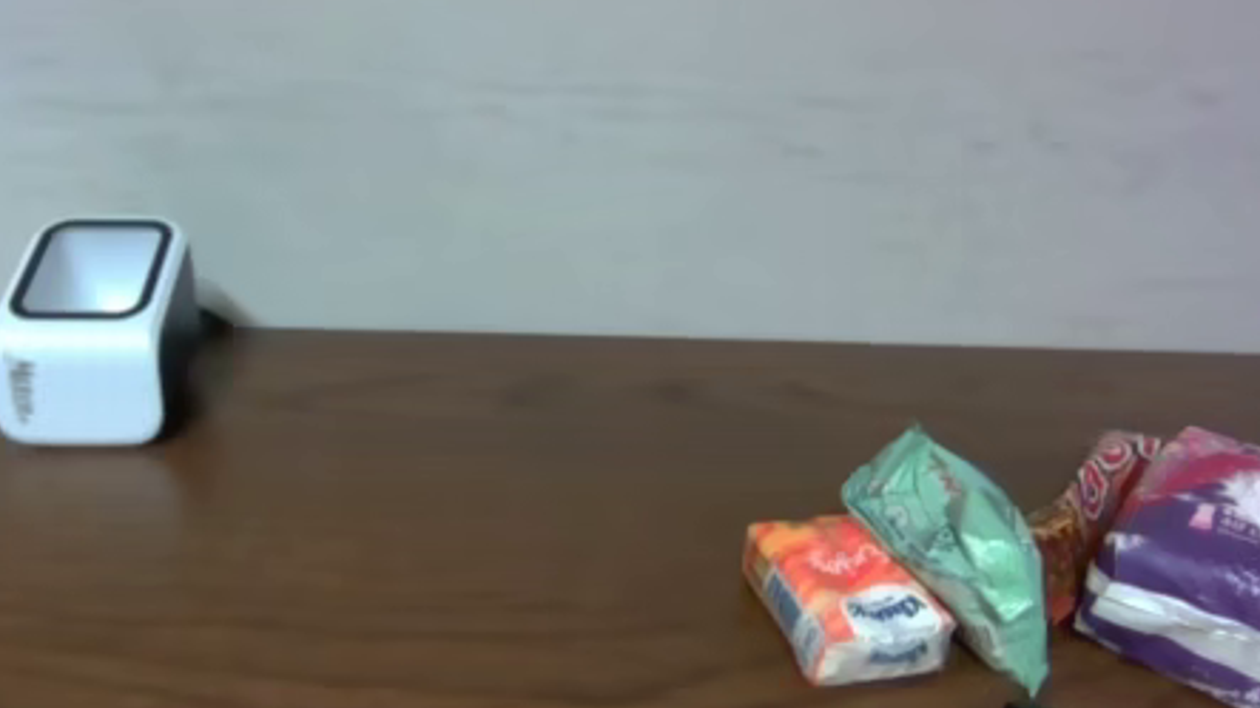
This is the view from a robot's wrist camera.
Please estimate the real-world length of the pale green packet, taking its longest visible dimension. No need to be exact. 10 cm
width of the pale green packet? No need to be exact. 4 cm
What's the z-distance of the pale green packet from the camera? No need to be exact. 35 cm
